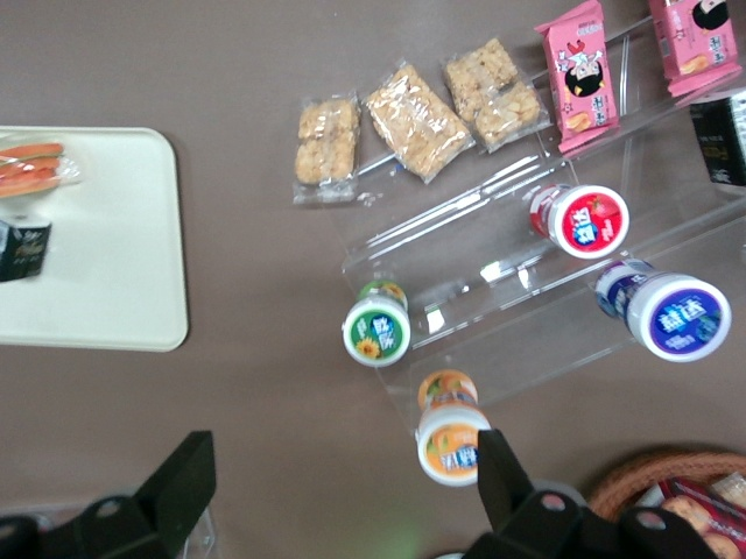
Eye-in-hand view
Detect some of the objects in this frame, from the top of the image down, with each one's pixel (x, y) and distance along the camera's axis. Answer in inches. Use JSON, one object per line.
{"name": "pink snack packet", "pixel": [696, 40], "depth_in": 15.5}
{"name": "pink snack packet", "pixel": [574, 43], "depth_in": 15.8}
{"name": "black small box", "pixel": [718, 119], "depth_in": 13.8}
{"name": "orange packaged food", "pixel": [30, 164], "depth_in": 19.6}
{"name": "red labeled jar", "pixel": [585, 221], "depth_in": 13.2}
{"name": "black small box", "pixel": [23, 239], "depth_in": 20.1}
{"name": "white tray", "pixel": [112, 276], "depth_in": 21.8}
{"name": "clear plastic tray", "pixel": [491, 298], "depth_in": 20.7}
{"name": "blue labeled jar", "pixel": [677, 317], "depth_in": 11.1}
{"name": "green labeled jar", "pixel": [377, 332], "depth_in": 14.4}
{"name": "orange labeled jar", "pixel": [451, 420], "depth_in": 12.3}
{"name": "brown wicker basket", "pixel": [621, 488], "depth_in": 20.6}

